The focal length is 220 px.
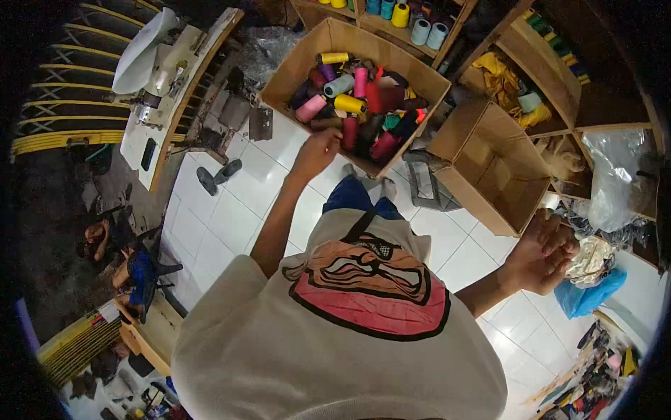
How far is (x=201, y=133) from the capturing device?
1.443 meters

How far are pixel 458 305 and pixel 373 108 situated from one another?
2.057 ft

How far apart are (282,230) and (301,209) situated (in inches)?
40.61

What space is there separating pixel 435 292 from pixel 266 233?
30.9cm

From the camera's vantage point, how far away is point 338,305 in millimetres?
205

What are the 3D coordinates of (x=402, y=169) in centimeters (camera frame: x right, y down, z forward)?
(41.4, -25.4, 129.8)

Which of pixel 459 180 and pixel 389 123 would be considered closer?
pixel 459 180

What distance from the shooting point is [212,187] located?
1.546 m

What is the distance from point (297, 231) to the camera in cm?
146.6

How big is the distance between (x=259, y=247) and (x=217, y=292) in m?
0.165

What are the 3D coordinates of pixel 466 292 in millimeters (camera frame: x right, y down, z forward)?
(224, 140, 304)

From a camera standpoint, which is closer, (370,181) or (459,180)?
(459,180)

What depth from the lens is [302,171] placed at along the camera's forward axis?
0.428 metres

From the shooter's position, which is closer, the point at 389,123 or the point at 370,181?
the point at 389,123

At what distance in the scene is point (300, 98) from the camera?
2.191ft

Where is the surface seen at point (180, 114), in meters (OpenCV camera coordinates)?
(-0.703, -0.436, 0.734)

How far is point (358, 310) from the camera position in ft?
0.662

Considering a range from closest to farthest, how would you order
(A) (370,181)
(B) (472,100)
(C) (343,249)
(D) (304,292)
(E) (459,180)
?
(D) (304,292) < (C) (343,249) < (E) (459,180) < (B) (472,100) < (A) (370,181)

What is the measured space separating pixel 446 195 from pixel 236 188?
4.533 feet

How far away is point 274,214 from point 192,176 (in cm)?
160.2

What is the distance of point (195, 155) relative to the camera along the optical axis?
1.505 meters

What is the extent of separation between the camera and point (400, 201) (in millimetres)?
1281

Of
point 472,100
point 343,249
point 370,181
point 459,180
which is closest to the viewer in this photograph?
point 343,249
